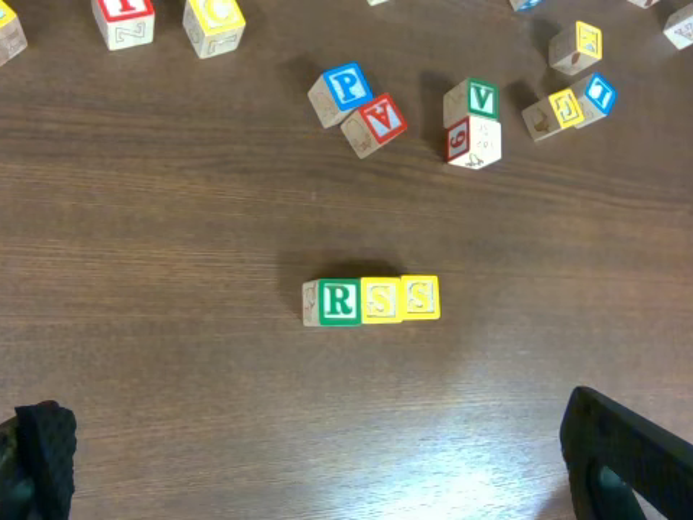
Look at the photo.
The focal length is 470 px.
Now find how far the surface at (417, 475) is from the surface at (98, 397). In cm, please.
22.6cm.

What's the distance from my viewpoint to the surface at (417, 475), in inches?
13.6in.

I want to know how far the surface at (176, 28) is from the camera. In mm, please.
316mm.

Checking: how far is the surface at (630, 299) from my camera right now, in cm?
46.6cm.

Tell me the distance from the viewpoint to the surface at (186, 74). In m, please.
0.314m.

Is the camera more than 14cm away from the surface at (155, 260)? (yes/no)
Yes.

